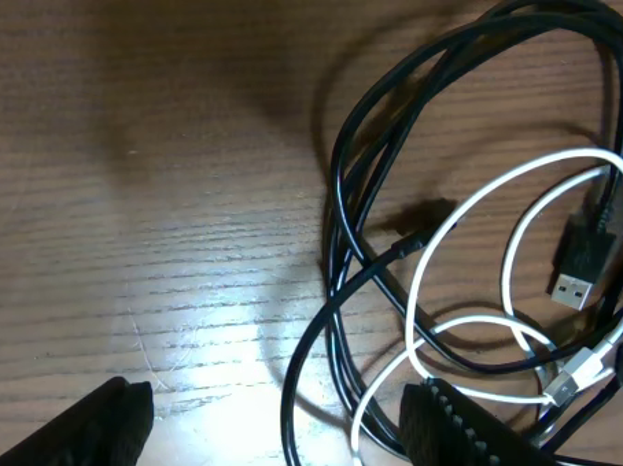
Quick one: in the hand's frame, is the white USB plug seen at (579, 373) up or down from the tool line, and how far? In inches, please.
2.4 inches down

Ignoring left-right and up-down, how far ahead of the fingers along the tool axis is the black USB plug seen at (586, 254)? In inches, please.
3.6 inches

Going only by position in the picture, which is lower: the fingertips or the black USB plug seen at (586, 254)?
the fingertips

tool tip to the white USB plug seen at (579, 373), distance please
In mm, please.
163 millimetres

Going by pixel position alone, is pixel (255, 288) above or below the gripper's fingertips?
above

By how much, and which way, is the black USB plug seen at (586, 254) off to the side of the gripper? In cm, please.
12.7 centimetres to the right

